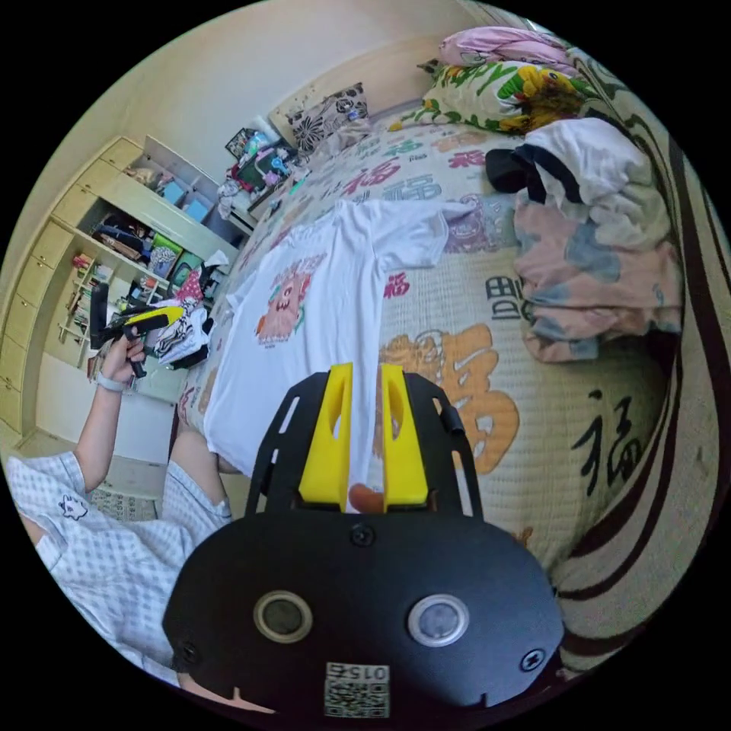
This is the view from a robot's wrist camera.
From where the picture was taken, point column 317, row 486 is about 0.061 m away.
The range from the camera to point column 177, row 315 is 0.553 m.
Point column 205, row 470 appears at a camera distance of 0.417 m.
The estimated distance from point column 177, row 315 to point column 370, row 415 is 0.759 m.
Point column 304, row 438 lies at roughly 0.076 m from the camera.
The estimated depth of point column 320, row 410 from the camera is 0.087 m.
In the comparison between point column 420, row 197 and point column 370, row 415, the closer to the camera is point column 370, row 415.
